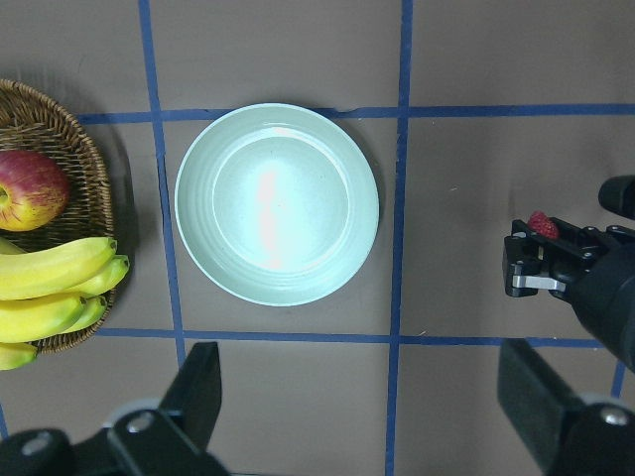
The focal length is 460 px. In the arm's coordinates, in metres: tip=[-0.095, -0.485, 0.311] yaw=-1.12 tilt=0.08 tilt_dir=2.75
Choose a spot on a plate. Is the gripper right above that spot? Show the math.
Plate: at (276, 202)
Spot straight below the gripper: (362, 197)
Offset right in the image: about -0.085 m
Offset up in the image: about -0.006 m
Image right, in the arm's axes = (cos(yaw), sin(yaw)) = (cos(-1.12), sin(-1.12)) = (0.436, -0.900)
Image up, in the arm's axes = (-sin(yaw), cos(yaw)) = (0.900, 0.436)
Move = offset right * image right + offset up * image up = -0.085 * (0.436, -0.900) + (-0.006) * (0.900, 0.436) = (-0.042, 0.074) m
Target = tip + move = (-0.095, -0.485) + (-0.042, 0.074) = (-0.137, -0.411) m
Length of the move = sqrt((-0.042)^2 + 0.074^2) = 0.085 m
Lined up (within 0.02 m)? 0.085 >= 0.02, so no
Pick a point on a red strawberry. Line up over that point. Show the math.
Red strawberry: at (539, 222)
Spot straight below the gripper: (362, 197)
Offset right in the image: about 0.155 m
Offset up in the image: about -0.017 m
Image right, in the arm's axes = (cos(yaw), sin(yaw)) = (cos(-1.12), sin(-1.12)) = (0.436, -0.900)
Image up, in the arm's axes = (-sin(yaw), cos(yaw)) = (0.900, 0.436)
Move = offset right * image right + offset up * image up = 0.155 * (0.436, -0.900) + (-0.017) * (0.900, 0.436) = (0.052, -0.147) m
Target = tip + move = (-0.095, -0.485) + (0.052, -0.147) = (-0.043, -0.632) m
Length of the move = sqrt(0.052^2 + (-0.147)^2) = 0.156 m
Lined up before the move (within 0.02 m)? 0.156 >= 0.02, so no
